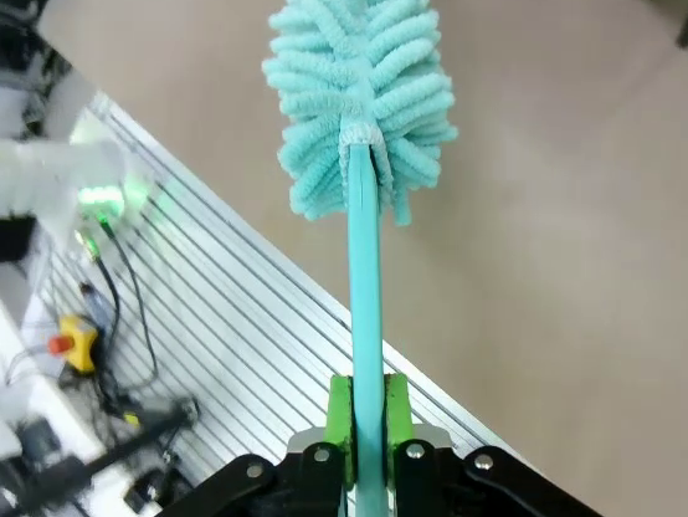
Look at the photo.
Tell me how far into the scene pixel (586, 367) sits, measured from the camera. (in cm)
35.3 centimeters
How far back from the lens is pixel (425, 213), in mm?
389 millimeters
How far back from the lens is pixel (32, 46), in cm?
151.6 centimeters
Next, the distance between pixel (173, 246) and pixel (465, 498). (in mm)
637 millimeters
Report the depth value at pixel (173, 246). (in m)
0.656 meters
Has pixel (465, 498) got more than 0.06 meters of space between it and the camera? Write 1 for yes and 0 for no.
1
